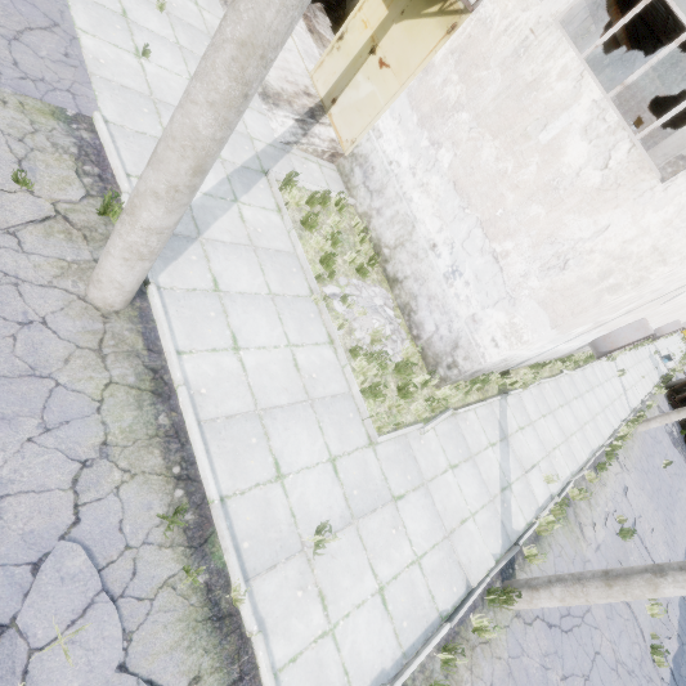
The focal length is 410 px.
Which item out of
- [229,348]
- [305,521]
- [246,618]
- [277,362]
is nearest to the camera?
[246,618]

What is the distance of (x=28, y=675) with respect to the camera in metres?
3.43

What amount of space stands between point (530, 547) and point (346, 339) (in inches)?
249

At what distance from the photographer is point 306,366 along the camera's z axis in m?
7.07

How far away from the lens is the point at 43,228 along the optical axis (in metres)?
5.33

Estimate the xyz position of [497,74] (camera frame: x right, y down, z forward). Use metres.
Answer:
(3.05, -5.26, 8.11)

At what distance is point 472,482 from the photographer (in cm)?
861

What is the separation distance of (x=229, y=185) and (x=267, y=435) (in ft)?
15.9

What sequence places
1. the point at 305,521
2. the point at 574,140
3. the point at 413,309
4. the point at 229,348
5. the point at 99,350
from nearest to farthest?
the point at 99,350 < the point at 305,521 < the point at 229,348 < the point at 574,140 < the point at 413,309

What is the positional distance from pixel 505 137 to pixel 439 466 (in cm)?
665

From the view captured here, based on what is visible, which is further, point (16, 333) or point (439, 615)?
point (439, 615)

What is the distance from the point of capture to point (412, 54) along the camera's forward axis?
9.42 meters

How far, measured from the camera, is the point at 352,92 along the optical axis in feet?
35.1

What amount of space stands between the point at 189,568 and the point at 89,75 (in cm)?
753

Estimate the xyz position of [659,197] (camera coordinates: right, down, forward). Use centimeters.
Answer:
(508, -232, 637)

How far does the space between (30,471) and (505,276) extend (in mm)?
7863

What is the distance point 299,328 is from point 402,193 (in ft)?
15.0

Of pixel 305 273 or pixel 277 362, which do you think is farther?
pixel 305 273

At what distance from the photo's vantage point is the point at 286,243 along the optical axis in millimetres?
8278

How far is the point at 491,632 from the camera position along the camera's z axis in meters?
6.51

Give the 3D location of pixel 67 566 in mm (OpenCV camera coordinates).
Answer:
(-2506, 2058, 3863)

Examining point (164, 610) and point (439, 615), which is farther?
point (439, 615)

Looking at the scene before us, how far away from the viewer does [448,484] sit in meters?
8.04
